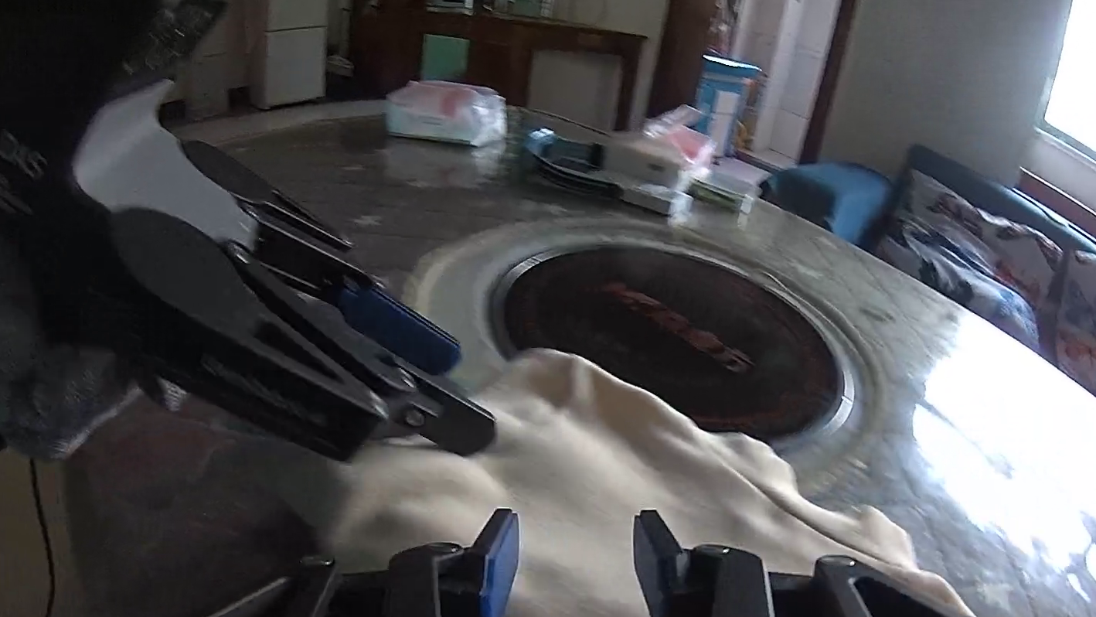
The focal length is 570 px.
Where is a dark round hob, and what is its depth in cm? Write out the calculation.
Position in the image: (683, 328)
Endpoints: (511, 271), (841, 395)
Size in pixels = sqrt((841 - 511)**2 + (395 - 271)**2) = 353 px
Actual size ~ 23.8 cm
Distance from the camera = focal length * actual size / size in pixels = 570 * 23.8 / 353 = 38.4 cm
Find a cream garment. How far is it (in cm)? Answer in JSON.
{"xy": [589, 450], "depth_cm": 22.6}
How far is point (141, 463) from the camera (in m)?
0.201
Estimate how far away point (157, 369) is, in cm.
11.0
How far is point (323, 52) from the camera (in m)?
3.556
